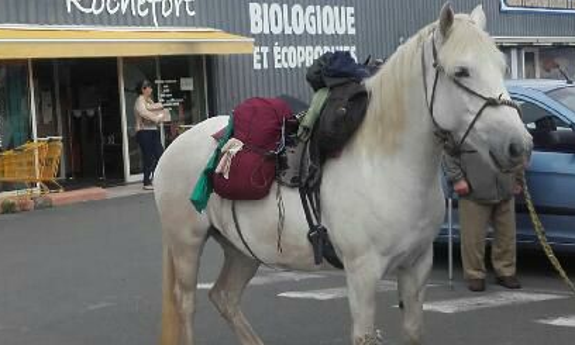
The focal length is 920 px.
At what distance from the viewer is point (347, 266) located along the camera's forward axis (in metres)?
4.45

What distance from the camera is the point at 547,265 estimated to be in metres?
8.84

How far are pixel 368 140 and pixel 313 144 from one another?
0.98ft

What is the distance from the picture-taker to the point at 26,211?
14.3m

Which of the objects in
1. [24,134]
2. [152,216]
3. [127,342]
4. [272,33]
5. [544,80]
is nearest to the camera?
[127,342]

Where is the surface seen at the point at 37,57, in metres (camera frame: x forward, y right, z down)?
(14.05, -3.87, -1.79)

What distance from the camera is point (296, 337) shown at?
6.57 meters

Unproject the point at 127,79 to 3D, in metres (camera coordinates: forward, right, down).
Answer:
(17.79, -3.12, -1.82)

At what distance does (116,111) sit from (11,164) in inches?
120

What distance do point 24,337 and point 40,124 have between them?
34.2 feet

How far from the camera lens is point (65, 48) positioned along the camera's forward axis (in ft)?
47.8

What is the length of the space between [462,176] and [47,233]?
6633 mm

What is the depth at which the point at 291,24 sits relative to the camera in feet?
68.2

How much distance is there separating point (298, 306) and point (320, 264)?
116 inches

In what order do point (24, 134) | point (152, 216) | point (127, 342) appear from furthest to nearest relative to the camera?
point (24, 134), point (152, 216), point (127, 342)

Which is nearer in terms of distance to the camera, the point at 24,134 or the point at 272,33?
the point at 24,134

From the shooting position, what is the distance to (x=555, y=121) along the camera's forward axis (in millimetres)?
8217

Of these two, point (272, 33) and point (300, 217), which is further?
point (272, 33)

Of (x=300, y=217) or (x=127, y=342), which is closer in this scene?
(x=300, y=217)

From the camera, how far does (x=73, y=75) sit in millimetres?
17473

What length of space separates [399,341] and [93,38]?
1047 cm

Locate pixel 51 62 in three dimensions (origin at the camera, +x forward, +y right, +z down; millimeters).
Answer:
(17115, -4446, -2071)

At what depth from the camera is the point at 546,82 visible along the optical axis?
9.01m
